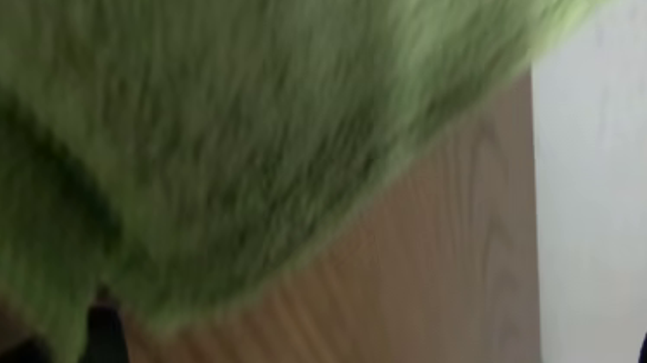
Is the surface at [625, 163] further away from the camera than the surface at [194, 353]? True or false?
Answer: True.
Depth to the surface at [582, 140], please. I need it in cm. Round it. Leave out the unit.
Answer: 50
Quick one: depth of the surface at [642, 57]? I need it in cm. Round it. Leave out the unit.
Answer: 41
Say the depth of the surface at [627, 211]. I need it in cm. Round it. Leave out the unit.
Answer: 54
